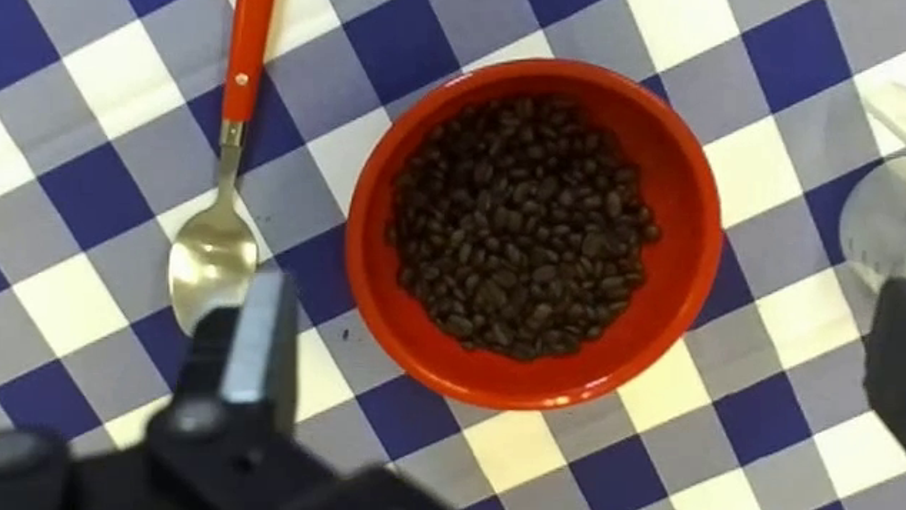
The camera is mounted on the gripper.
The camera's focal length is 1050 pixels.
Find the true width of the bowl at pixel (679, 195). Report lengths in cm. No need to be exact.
17cm

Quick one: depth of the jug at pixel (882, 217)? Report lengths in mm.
487mm

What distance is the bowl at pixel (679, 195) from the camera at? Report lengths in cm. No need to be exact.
48cm

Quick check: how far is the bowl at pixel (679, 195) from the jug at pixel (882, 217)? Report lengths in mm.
97mm

